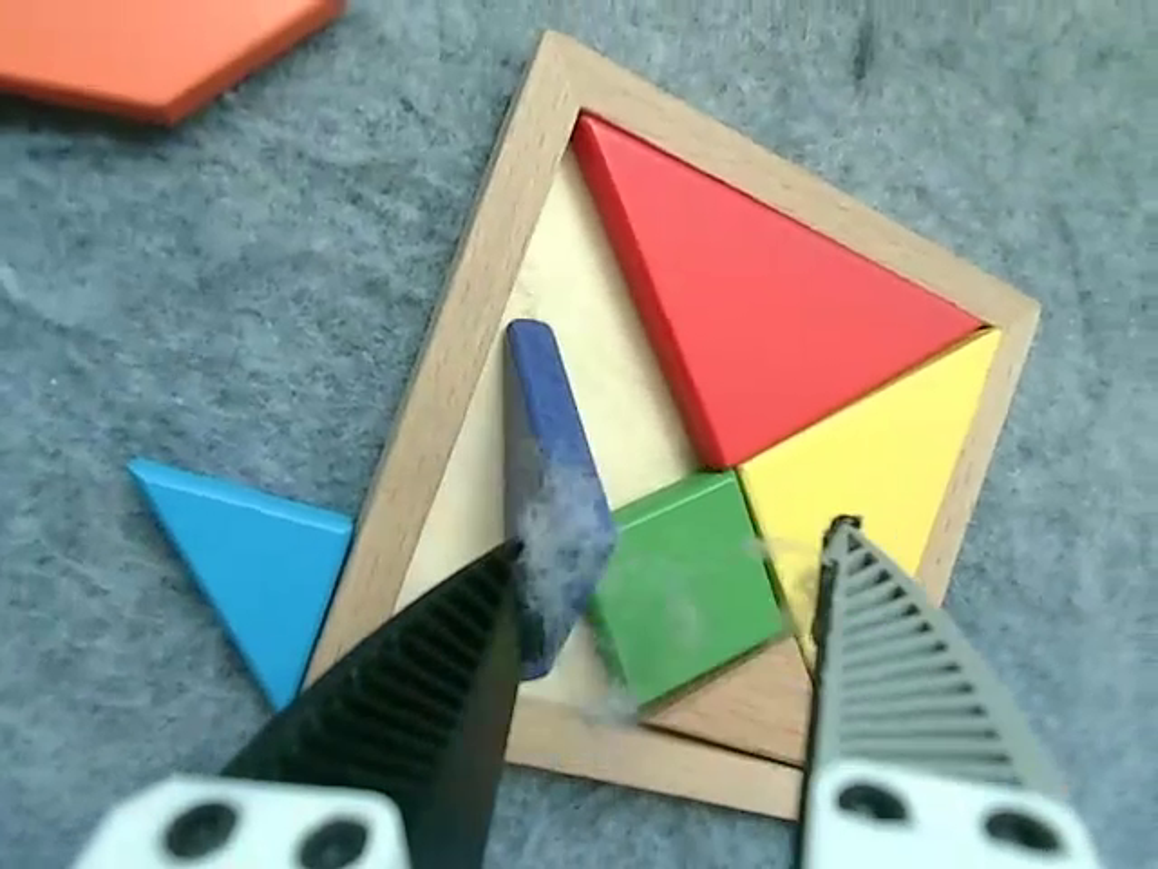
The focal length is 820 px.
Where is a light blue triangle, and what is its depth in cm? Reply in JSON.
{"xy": [252, 553], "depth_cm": 13.0}
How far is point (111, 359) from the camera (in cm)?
12.9
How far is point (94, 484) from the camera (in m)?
0.129
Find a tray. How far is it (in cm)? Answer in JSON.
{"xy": [462, 299], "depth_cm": 14.0}
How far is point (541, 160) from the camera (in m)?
0.144
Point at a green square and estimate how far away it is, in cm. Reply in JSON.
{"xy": [686, 580], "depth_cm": 15.6}
